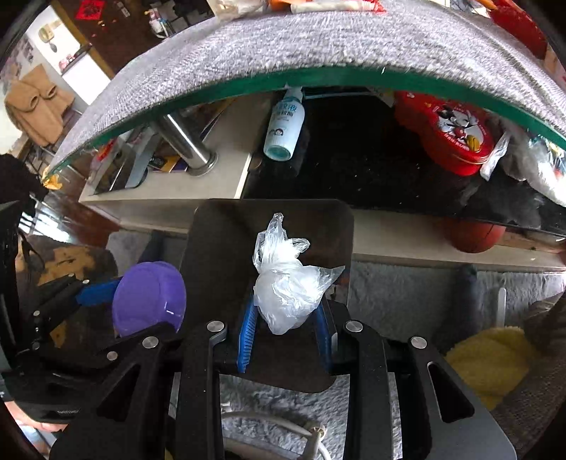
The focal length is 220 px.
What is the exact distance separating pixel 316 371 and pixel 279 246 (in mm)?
131

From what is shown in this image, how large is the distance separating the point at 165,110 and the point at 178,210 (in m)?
0.256

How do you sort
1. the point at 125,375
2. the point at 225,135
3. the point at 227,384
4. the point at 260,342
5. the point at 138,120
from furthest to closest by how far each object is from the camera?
1. the point at 227,384
2. the point at 225,135
3. the point at 260,342
4. the point at 138,120
5. the point at 125,375

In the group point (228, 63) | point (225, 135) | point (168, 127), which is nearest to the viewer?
point (228, 63)

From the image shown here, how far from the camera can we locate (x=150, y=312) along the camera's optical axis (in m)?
0.118

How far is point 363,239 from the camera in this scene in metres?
0.363

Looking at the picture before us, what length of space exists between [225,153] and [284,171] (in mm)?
100

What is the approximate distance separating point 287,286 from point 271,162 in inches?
8.51

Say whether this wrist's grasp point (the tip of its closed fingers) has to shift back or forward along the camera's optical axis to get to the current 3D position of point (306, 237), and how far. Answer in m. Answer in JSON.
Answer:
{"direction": "forward", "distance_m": 0.084}

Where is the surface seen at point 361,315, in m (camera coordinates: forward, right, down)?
(0.371, 0.150, 0.155)

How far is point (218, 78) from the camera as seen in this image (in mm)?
90

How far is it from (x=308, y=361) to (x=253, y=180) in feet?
0.719

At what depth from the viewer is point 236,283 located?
0.713 feet

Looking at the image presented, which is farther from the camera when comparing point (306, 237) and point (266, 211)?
point (266, 211)

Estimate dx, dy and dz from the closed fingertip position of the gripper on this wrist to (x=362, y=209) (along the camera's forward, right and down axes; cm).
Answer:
(10.1, 8.8, -6.2)

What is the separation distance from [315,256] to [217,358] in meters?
0.152

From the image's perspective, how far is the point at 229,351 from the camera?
6.7 cm

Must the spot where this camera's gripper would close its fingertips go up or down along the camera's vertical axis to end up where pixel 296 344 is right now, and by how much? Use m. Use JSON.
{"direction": "down", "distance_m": 0.064}

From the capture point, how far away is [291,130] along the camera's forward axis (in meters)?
0.250

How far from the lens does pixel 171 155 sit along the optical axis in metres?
0.324

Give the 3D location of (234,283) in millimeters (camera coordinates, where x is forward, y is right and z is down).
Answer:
(218, -50, 53)

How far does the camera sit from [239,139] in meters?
0.303

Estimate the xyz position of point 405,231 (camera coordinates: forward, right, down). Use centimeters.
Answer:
(33.7, 21.5, -0.1)

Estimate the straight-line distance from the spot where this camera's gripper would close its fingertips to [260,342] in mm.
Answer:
92

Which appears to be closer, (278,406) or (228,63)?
(228,63)

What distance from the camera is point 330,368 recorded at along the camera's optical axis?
64 millimetres

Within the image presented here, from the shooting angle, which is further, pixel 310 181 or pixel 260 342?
pixel 310 181
